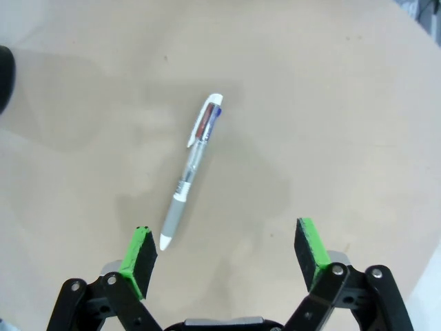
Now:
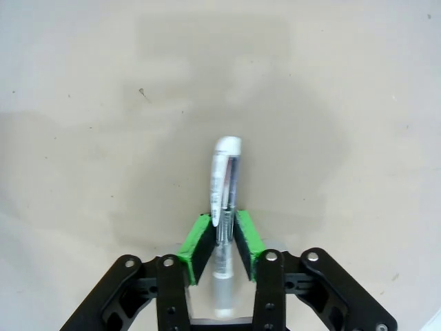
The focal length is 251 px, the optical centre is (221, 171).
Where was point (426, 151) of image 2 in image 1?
[358, 129]
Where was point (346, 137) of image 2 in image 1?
[292, 106]
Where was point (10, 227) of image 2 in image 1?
[26, 149]
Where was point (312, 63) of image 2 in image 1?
[271, 57]
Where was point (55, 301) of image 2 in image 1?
[39, 233]
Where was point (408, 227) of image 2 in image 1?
[351, 193]
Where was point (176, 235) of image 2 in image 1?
[168, 162]
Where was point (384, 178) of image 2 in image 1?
[324, 142]
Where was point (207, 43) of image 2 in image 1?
[211, 37]
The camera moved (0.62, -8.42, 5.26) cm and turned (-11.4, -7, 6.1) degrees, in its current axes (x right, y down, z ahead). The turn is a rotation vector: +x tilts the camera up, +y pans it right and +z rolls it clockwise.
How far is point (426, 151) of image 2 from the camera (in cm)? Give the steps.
Same point in image 1: (358, 129)
Lens distortion: too large to triangulate
Depth ≈ 13.8 cm
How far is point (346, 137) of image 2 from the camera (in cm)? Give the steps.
Same point in image 1: (292, 106)
Lens distortion: too large to triangulate
Depth ≈ 13.2 cm
